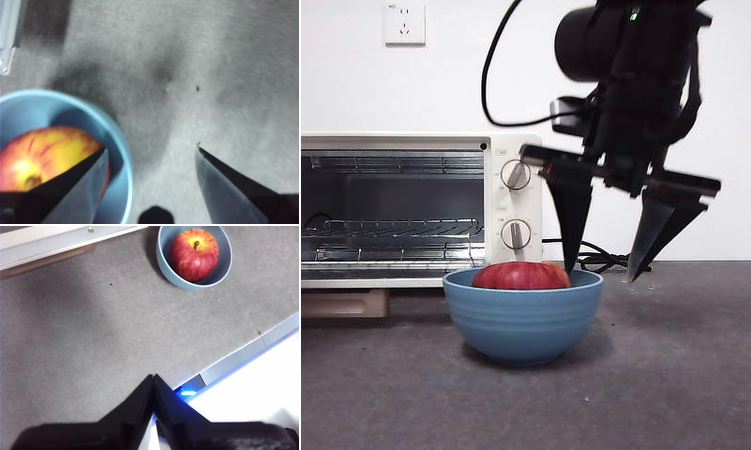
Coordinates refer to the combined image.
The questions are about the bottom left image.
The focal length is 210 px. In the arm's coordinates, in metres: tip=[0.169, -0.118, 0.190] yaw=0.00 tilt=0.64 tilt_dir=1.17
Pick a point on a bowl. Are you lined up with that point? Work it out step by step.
Bowl: pixel (225, 259)
Spot straight below the gripper: (118, 388)
Offset right in the picture: about 0.150 m
Offset up in the picture: about 0.188 m
Picture right, in the arm's axes = (cos(yaw), sin(yaw)) = (cos(0.00), sin(0.00)) = (1.000, 0.000)
Picture up, in the arm's axes = (-sin(yaw), cos(yaw)) = (0.000, 1.000)
Move = offset right * picture right + offset up * picture up = 0.150 * (1.000, 0.000) + 0.188 * (0.000, 1.000) = (0.150, 0.188) m
Goal = tip + move = (0.169, -0.118) + (0.150, 0.188) = (0.319, 0.070) m
Distance to move = sqrt(0.150^2 + 0.188^2) = 0.241 m
Lined up (within 0.02 m)? 0.241 >= 0.02, so no
